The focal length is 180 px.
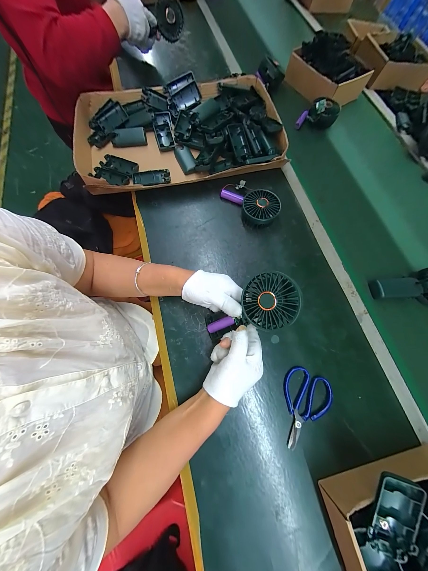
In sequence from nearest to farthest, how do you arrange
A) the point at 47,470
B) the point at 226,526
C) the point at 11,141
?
the point at 47,470, the point at 226,526, the point at 11,141

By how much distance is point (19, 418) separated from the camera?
0.162 metres

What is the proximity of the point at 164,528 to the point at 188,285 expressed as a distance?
2.103 feet

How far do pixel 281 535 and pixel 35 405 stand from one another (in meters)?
0.390

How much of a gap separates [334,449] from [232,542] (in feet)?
0.681

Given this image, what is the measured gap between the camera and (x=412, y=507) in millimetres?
231

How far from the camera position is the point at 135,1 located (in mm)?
477

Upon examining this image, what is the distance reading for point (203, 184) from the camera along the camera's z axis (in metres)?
0.484

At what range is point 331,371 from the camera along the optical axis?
0.348 m

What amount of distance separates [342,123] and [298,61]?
23.4 cm

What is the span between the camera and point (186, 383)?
0.340 meters

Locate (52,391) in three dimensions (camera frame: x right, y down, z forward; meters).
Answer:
(-0.159, 0.104, 0.180)

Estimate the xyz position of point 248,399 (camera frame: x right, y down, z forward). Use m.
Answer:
(0.062, 0.207, 0.333)

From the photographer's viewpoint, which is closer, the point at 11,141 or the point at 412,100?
the point at 412,100

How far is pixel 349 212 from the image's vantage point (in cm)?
52.7

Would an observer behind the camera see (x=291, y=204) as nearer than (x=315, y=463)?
No

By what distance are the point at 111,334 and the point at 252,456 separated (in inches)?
12.11

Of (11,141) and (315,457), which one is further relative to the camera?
(11,141)

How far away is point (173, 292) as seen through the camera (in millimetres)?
349

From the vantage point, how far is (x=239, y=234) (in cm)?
44.1

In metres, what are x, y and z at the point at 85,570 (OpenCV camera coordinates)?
(-0.136, 0.300, 0.194)

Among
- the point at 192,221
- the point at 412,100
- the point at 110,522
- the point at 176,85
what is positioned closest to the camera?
the point at 110,522

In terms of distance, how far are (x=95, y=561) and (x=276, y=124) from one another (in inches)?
33.09
